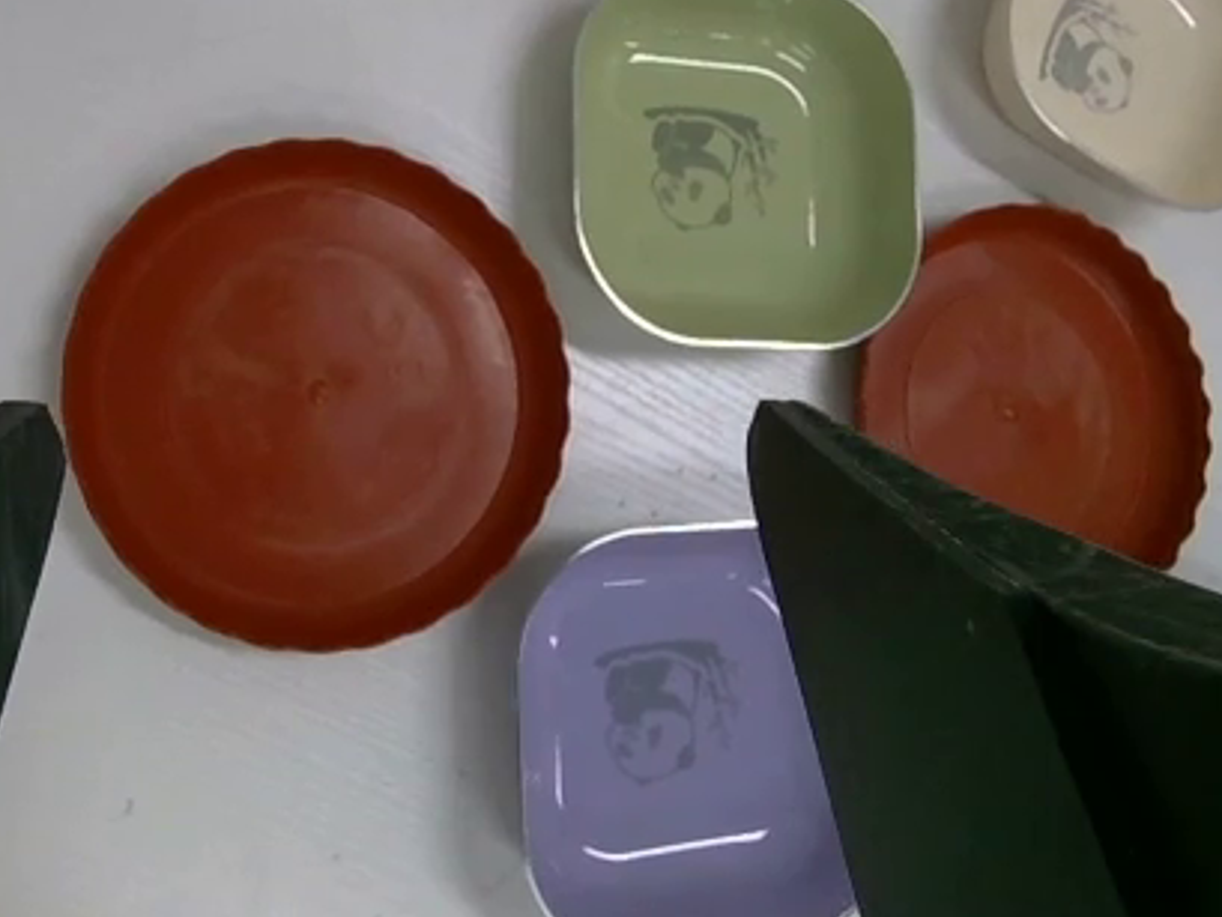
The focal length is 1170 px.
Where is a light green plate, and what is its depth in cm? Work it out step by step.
Location: (745, 109)
Edge pixels: (578, 156), (912, 156)
Size in the image = 912 - 578 = 334 px
True size ~ 13.3 cm
Depth = focal length * true size / size in the image = 1170 * 13.3 / 334 = 46.6 cm
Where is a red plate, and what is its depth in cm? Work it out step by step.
Location: (321, 371)
Edge pixels: (315, 141), (315, 649)
Size in the image = 649 - 141 = 508 px
True size ~ 17.5 cm
Depth = focal length * true size / size in the image = 1170 * 17.5 / 508 = 40.3 cm
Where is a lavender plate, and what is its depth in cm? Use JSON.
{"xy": [679, 819], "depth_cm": 42.4}
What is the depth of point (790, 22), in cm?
46.7
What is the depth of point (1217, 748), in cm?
6.1
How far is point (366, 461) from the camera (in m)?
0.410
